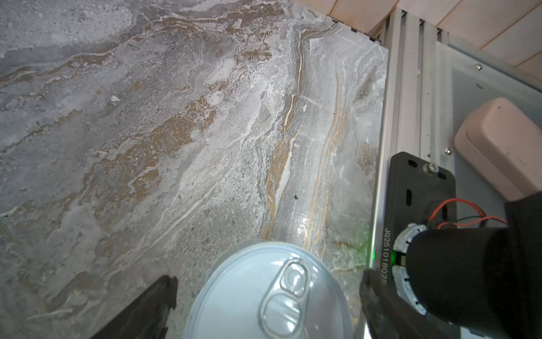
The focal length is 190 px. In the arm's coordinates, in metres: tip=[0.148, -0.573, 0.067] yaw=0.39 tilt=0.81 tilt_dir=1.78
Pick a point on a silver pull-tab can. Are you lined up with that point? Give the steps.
Silver pull-tab can: pixel (272, 296)
Spot straight below the gripper: (264, 285)
Error right in the picture ~ 0.003 m
Error up in the picture ~ -0.002 m
Picture right, in the arm's axes = (cos(yaw), sin(yaw)) = (cos(0.39), sin(0.39)) = (0.925, 0.380)
Picture up, in the arm's axes = (-sin(yaw), cos(yaw)) = (-0.380, 0.925)
Move = error right * picture right + error up * picture up = 0.003 * (0.925, 0.380) + (-0.002) * (-0.380, 0.925) = (0.004, -0.001) m
New position = tip + move = (0.148, -0.573) + (0.004, -0.001) = (0.152, -0.574) m
Distance to move = sqrt(0.004**2 + (-0.001)**2) = 0.004 m
Lined up (within 0.02 m)? 0.004 < 0.02, so yes
